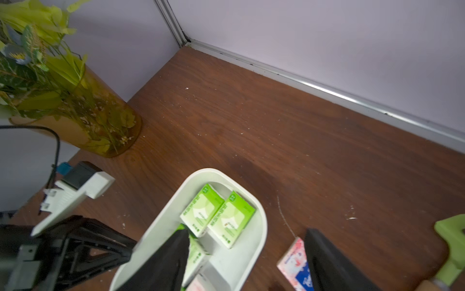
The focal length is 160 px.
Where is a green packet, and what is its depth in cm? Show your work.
Position in the image: (231, 218)
Edges: (218, 210), (243, 228)
Apparent size = √((243 - 218)² + (228 - 210)²) = 31 px
Physical size ≈ 5.2 cm
Distance from the camera = focal length · physical size / apparent size = 160 · 5.2 / 31 = 26.8 cm
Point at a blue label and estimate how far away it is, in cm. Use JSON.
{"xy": [302, 277], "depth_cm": 23.0}
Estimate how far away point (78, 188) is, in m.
0.219
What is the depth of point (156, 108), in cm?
48.6
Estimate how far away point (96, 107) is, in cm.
36.4
